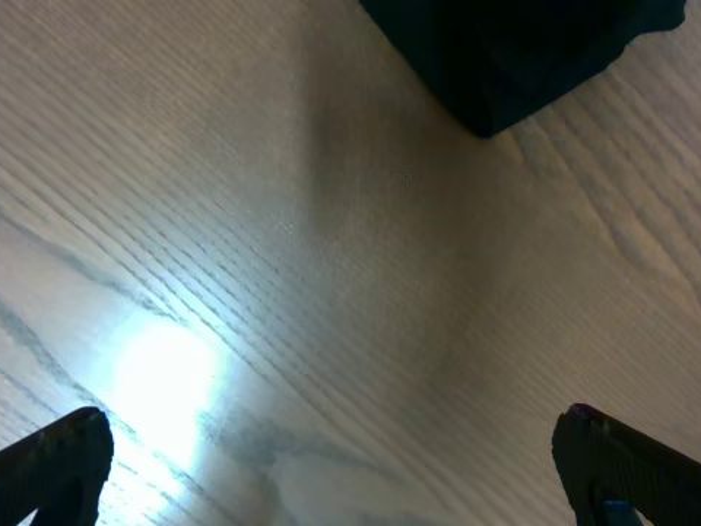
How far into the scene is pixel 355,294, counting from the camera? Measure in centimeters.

26 centimeters

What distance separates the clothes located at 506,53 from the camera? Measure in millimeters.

237 millimeters

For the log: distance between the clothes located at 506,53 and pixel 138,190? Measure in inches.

8 inches

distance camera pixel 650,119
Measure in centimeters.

27 centimeters

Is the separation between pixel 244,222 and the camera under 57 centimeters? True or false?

true

